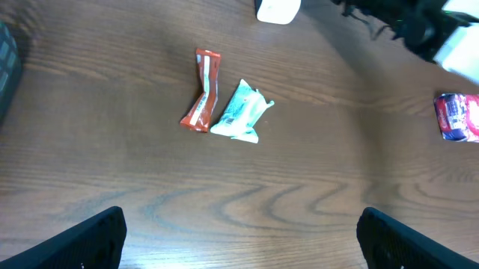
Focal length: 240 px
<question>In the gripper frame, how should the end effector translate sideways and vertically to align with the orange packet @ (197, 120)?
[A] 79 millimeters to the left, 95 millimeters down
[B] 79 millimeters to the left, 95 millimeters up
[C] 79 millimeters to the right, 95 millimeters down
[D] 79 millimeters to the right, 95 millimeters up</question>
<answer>A</answer>
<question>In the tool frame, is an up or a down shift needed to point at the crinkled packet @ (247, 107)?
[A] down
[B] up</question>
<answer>A</answer>
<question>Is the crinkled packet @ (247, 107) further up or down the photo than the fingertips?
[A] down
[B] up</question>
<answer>B</answer>
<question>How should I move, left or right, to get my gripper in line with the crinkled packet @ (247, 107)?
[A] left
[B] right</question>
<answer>B</answer>
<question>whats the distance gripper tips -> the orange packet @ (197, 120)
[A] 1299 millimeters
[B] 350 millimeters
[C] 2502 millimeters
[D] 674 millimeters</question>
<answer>B</answer>
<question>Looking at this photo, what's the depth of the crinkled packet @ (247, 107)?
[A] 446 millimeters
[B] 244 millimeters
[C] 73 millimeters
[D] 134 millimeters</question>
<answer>A</answer>
